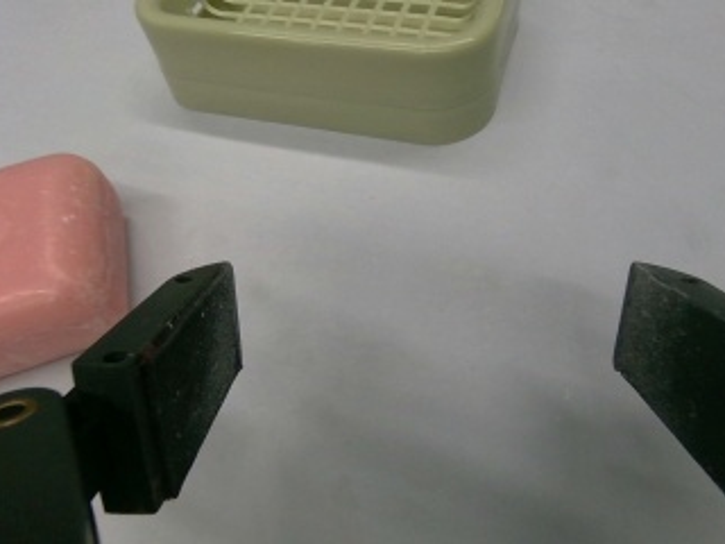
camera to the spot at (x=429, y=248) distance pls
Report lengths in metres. Looks like 0.139 m.
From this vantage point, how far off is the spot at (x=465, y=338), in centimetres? Maybe 12.3 cm.
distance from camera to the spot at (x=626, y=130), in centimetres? It's about 15.2 cm away.
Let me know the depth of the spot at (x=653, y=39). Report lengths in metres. Estimated at 0.173 m.
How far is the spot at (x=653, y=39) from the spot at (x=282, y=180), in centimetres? About 14.3 cm.
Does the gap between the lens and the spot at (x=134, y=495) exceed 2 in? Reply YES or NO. YES.
